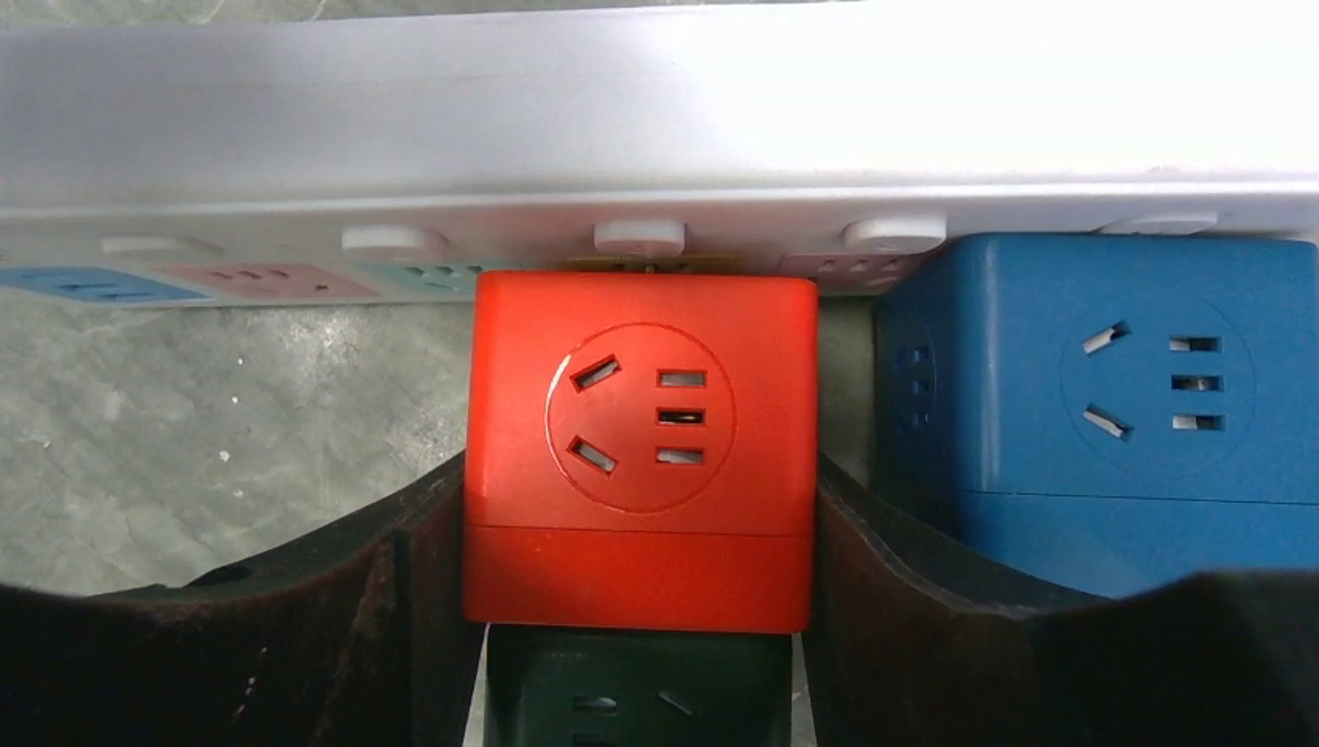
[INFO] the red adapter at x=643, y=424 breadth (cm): 5.7
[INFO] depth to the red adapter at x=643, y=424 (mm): 110
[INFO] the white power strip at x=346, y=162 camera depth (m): 0.097
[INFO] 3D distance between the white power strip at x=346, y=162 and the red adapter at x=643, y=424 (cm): 5.9
